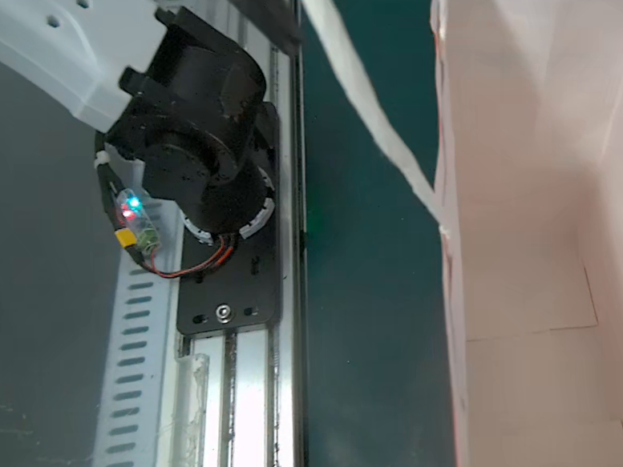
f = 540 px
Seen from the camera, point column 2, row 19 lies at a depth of 12.7 in.
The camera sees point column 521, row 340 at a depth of 14.0 in.
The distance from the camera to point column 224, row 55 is 14.2 in.
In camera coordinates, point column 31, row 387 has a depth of 17.3 in.
